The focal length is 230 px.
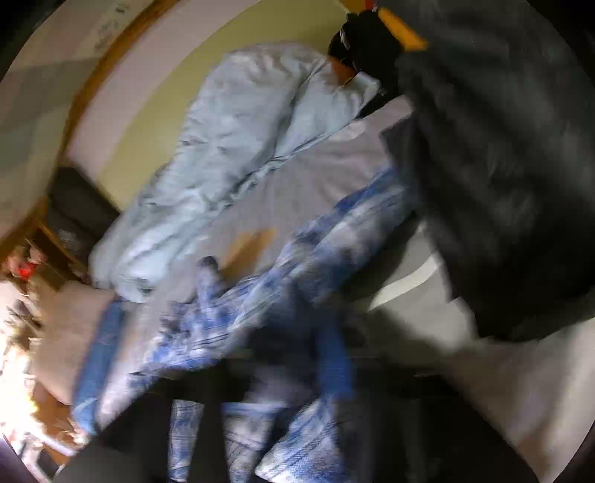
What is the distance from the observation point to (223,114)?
48.5 cm

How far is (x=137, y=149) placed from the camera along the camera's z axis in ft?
2.628

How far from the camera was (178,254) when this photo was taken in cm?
65.3

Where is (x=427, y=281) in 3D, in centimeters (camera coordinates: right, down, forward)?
(9.2, 2.1, 14.0)

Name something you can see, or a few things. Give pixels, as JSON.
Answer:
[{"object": "shirt", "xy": [283, 297]}]

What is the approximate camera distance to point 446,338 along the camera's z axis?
0.109 metres

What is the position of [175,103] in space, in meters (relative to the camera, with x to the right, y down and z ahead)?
(-0.509, -0.631, 0.724)

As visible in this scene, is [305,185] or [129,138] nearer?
[305,185]

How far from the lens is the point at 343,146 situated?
15.29 inches

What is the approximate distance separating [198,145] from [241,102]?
0.204 m

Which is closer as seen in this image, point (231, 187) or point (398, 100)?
point (398, 100)

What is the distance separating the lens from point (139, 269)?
669mm

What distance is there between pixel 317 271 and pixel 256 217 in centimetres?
31.5

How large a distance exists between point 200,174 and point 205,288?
37.7 cm

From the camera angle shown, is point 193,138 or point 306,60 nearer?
point 306,60

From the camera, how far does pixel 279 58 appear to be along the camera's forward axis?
41.8cm

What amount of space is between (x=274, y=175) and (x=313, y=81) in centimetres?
26.1

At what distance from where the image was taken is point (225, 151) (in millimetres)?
510
